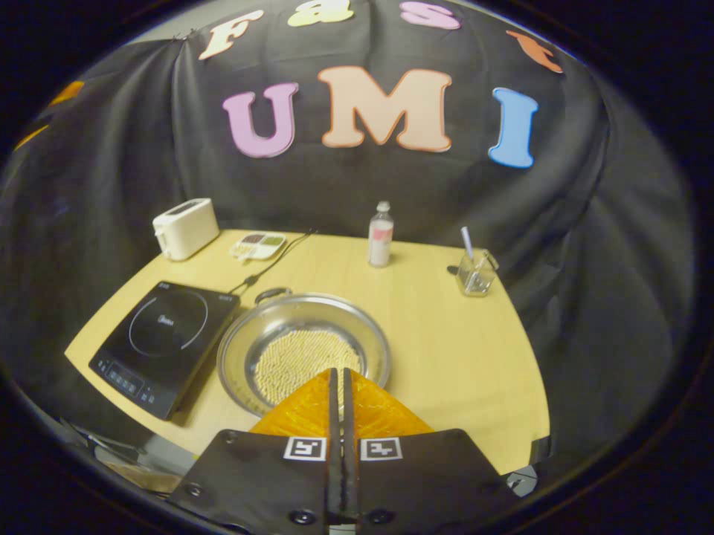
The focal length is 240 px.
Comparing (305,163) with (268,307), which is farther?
(305,163)

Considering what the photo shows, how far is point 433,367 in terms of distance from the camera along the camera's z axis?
38.0 centimetres

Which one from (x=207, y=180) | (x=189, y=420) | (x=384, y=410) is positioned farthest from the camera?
(x=207, y=180)

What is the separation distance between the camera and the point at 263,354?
378mm

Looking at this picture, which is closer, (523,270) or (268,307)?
(268,307)

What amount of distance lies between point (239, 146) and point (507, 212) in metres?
0.919

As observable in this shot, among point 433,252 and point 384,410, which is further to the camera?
point 433,252

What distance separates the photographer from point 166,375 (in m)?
0.242

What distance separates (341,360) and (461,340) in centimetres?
24.9

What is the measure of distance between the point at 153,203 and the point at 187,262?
0.366 m

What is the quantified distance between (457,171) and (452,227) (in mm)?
222

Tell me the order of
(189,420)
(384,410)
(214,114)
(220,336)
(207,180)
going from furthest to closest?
1. (207,180)
2. (214,114)
3. (220,336)
4. (189,420)
5. (384,410)

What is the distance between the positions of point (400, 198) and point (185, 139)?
2.599 feet

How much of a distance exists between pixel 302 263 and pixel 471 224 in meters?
0.574

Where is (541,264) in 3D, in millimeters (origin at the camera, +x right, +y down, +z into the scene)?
(723, -21, 725)

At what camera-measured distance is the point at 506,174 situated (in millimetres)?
597

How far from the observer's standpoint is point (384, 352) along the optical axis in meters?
0.350

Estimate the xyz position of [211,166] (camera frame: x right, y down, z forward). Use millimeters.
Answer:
(-496, -405, 646)

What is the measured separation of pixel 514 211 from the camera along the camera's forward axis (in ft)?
2.206

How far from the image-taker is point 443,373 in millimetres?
367

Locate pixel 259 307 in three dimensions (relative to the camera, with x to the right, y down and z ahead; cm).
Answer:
(-16.9, 8.0, 38.7)

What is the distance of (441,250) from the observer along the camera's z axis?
79.0cm

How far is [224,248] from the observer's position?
0.720m
